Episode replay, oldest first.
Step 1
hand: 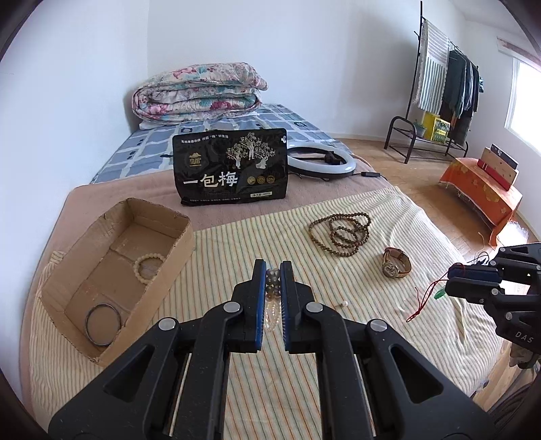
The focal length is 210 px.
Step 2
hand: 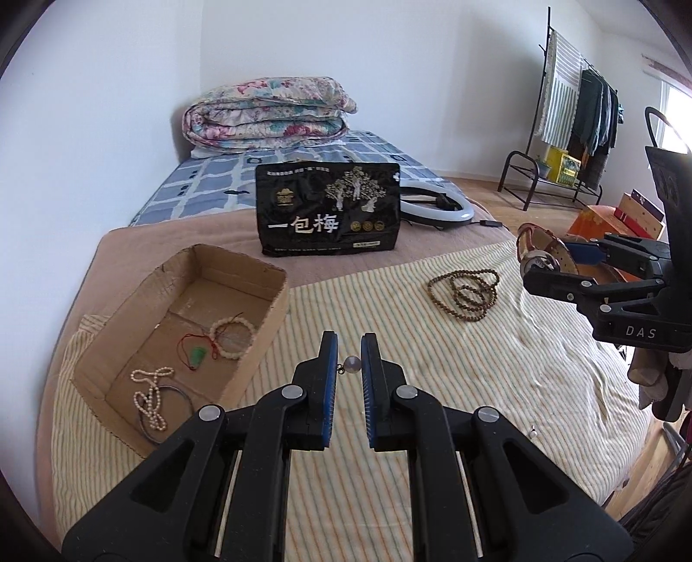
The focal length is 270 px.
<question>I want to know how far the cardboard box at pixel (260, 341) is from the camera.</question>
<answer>0.254 metres</answer>
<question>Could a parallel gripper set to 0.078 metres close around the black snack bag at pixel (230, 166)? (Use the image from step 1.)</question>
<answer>No</answer>
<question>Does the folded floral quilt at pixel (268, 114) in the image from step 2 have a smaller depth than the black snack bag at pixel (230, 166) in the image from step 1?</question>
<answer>No</answer>
